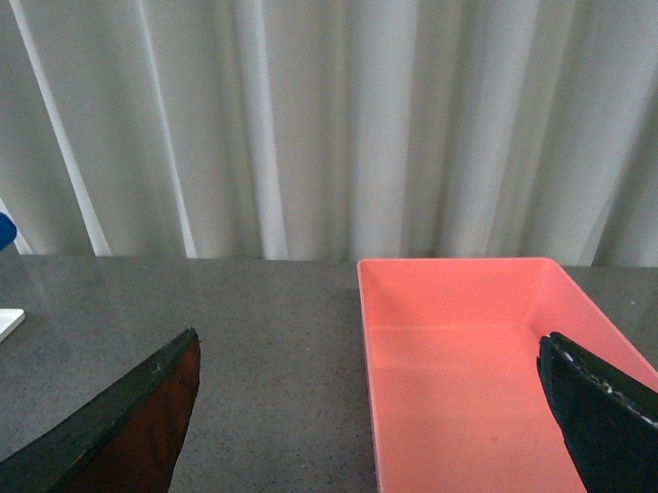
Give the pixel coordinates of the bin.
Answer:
(452,265)

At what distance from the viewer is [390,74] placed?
547 millimetres

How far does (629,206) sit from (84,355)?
0.824 metres

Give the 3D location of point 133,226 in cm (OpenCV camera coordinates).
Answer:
(-34.1, -4.4, 70.8)

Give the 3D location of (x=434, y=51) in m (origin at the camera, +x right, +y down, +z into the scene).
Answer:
(0.142, -0.271, 0.551)

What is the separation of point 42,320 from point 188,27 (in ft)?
1.475

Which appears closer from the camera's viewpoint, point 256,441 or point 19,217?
point 256,441

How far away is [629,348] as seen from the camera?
0.370 metres

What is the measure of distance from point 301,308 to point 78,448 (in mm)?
525

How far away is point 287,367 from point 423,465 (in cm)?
18.6

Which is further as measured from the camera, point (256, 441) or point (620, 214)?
point (620, 214)

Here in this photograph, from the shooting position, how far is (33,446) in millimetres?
63

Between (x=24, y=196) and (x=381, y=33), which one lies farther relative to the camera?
(x=24, y=196)

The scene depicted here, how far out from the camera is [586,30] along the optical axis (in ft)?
1.735

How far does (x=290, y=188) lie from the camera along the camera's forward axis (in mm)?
639

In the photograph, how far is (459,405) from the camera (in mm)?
434

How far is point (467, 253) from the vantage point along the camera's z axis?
2.247ft

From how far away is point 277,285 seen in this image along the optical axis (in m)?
0.638
